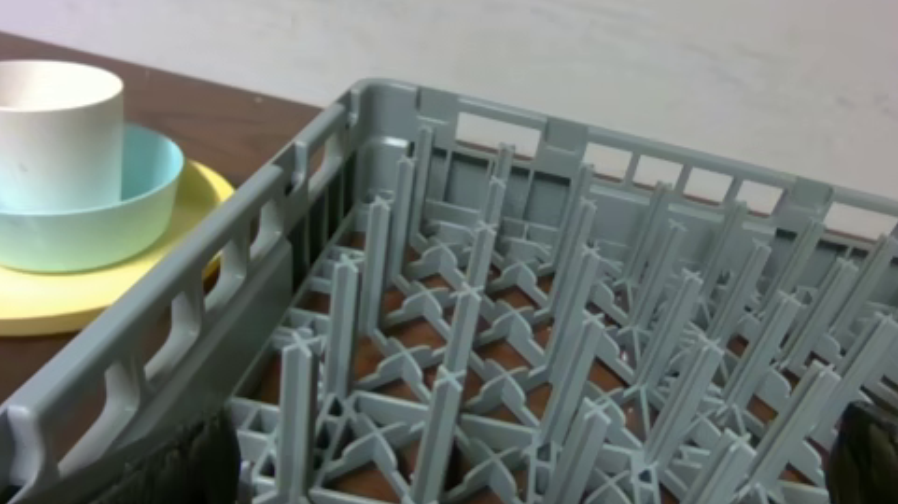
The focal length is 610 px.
In the camera image, which side of the hand is the white cup at [38, 174] on: right or left?
Answer:
Left.
Looking at this image, would you say the light blue bowl at [30, 239] sits more than 20in from the gripper's fingertips in a direct line? Return a boolean.
Answer:
False
